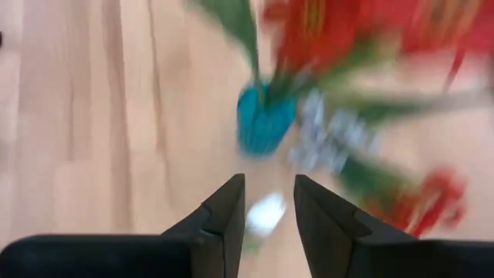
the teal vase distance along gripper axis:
11.3 cm
